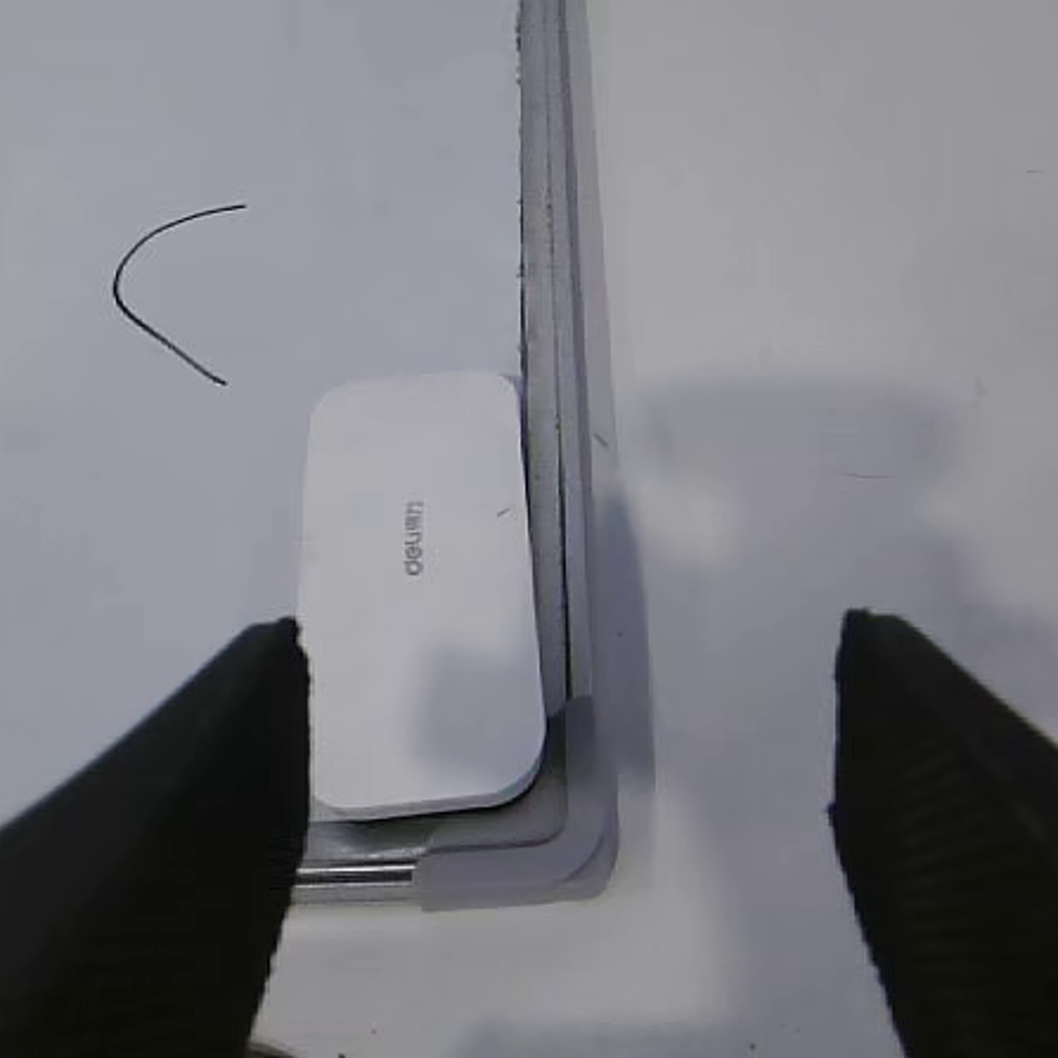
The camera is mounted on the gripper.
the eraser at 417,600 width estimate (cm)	6.0
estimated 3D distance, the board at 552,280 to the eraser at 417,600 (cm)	14.8
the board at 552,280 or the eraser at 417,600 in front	eraser
